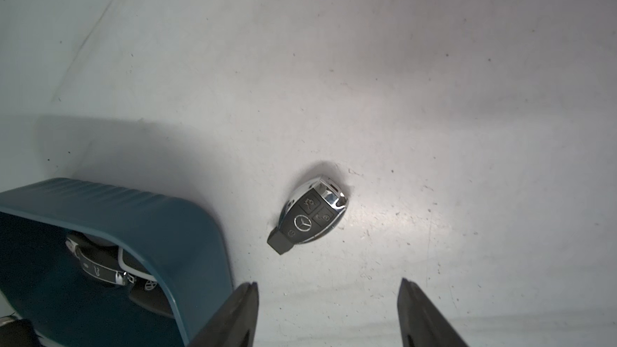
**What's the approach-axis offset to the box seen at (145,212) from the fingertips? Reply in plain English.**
Measured along the approach axis, the fingertips are short of the box seen at (145,212) by 7.7 cm.

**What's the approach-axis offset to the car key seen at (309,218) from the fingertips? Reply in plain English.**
Measured along the approach axis, the fingertips are short of the car key seen at (309,218) by 6.7 cm.

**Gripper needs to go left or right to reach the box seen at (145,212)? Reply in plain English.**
The box seen at (145,212) lies to the gripper's left.

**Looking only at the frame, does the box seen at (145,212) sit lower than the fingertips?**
No.

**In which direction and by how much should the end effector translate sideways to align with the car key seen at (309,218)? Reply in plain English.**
The sideways correction needed to align the end effector with the car key seen at (309,218) is 1.4 cm left.

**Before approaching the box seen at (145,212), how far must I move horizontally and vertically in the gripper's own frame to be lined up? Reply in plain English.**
To center the box seen at (145,212) on the tool axis, the gripper moves 13.6 cm left and 2.2 cm down.

